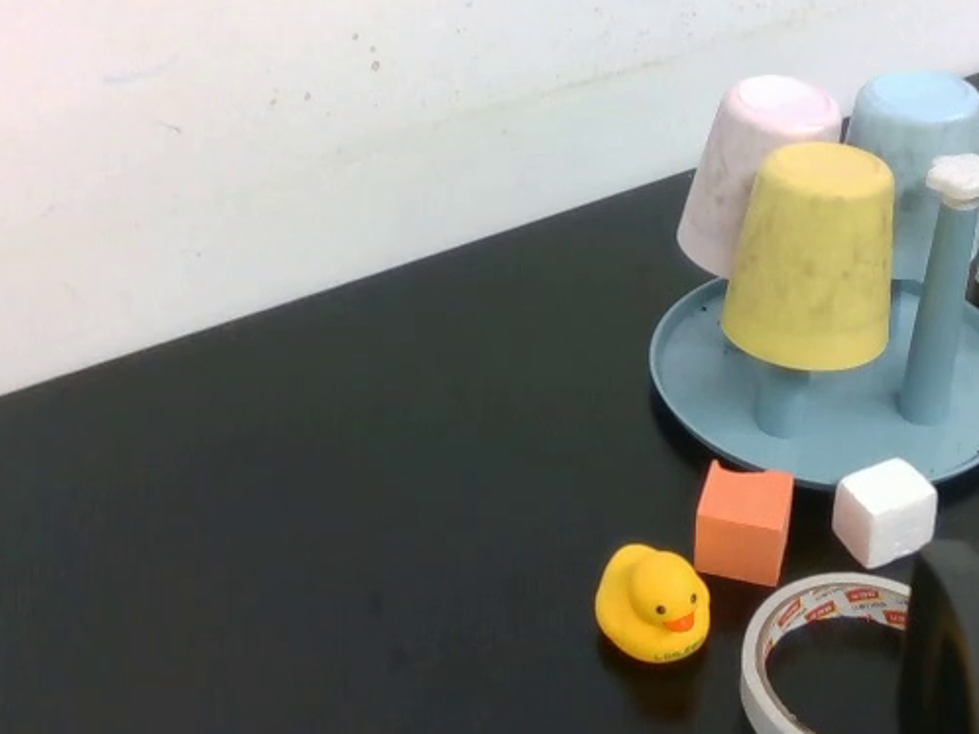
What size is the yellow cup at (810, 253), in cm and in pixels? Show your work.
Real span ≈ 10.2 cm
Edges: (801, 368), (820, 142)
Span in pixels = sqrt((820 - 801)^2 + (368 - 142)^2) = 227 px
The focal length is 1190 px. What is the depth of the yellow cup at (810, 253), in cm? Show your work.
Depth = focal length * real span / span in pixels = 1190 * 10.2 / 227 = 53.5 cm
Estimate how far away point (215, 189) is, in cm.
66.8
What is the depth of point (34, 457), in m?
0.613
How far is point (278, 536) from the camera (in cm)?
56.3
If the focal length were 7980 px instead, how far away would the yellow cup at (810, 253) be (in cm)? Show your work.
Depth = focal length * real span / span in pixels = 7980 * 10.2 / 227 = 358.6 cm
